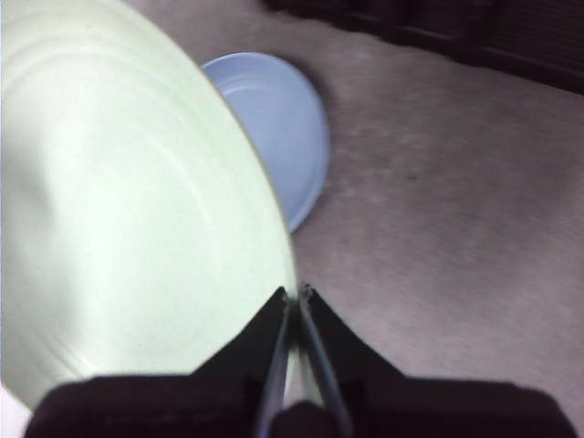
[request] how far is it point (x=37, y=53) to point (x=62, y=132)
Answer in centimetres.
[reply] 2.9
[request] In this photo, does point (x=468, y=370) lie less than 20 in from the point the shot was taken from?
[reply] Yes.
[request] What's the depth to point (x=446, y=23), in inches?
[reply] 13.3
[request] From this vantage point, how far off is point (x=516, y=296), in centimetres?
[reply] 30.9
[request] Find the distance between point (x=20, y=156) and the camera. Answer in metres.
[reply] 0.169
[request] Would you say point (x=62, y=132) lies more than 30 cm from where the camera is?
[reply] No.
